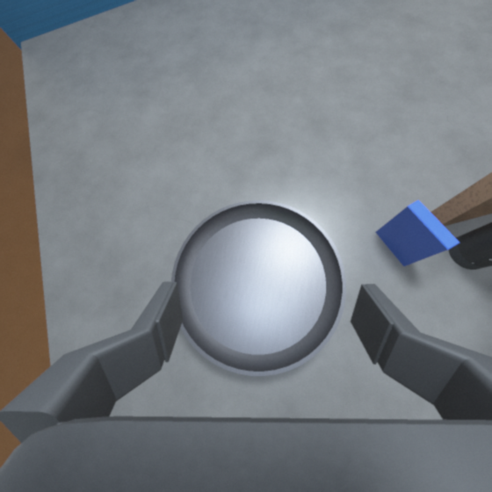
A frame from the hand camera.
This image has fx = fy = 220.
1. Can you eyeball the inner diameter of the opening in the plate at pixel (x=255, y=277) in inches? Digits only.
8
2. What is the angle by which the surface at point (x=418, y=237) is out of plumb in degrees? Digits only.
0
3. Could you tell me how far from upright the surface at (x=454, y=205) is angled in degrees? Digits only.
0
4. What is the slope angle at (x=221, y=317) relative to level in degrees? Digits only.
0
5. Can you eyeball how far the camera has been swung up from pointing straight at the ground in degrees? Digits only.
19
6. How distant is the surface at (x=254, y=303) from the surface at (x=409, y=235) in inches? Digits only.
7
